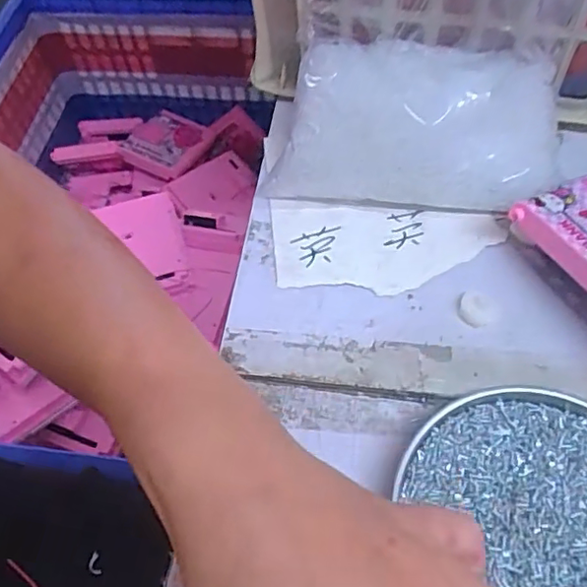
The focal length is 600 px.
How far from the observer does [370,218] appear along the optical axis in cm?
40.0

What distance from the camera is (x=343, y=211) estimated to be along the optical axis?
40.4 cm

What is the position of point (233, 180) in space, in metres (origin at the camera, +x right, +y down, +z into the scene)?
(-0.107, -0.203, 1.077)

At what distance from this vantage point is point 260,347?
0.35 m

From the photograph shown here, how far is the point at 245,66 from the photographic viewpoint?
1.07 m

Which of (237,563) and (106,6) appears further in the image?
(106,6)

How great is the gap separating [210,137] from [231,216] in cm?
32.2

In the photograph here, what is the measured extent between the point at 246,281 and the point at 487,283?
14.9cm

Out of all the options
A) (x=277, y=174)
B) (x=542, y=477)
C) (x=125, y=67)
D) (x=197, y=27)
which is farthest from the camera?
(x=125, y=67)

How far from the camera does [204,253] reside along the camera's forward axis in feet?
2.77

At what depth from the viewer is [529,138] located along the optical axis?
371 millimetres

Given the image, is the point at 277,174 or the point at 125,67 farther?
the point at 125,67

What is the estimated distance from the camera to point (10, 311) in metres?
0.27

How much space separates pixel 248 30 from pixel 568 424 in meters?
0.90

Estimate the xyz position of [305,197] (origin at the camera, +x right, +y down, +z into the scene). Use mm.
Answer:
(8, -65, 406)

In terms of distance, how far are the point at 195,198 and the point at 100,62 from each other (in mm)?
333

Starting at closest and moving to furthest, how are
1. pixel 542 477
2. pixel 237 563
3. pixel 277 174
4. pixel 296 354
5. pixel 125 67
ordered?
pixel 237 563, pixel 542 477, pixel 296 354, pixel 277 174, pixel 125 67

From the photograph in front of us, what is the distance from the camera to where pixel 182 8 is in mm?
1004

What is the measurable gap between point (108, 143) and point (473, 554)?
3.484 feet

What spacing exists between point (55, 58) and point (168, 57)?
0.771 feet

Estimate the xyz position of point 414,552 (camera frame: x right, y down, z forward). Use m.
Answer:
(0.042, 0.089, 0.206)

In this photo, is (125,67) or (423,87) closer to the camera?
(423,87)

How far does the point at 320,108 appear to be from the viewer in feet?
1.20
